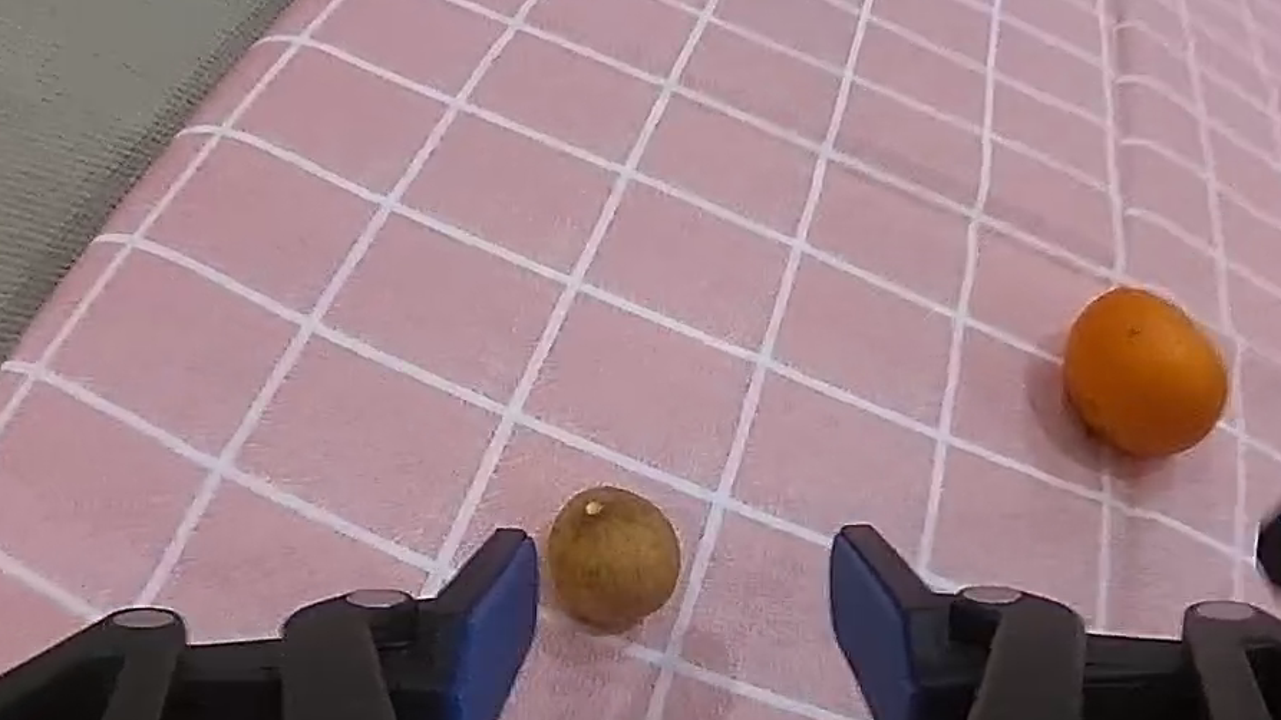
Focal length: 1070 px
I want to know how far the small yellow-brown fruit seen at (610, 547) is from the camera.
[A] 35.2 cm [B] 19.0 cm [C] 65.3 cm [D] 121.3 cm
[B] 19.0 cm
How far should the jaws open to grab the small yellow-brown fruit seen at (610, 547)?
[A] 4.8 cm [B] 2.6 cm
[B] 2.6 cm
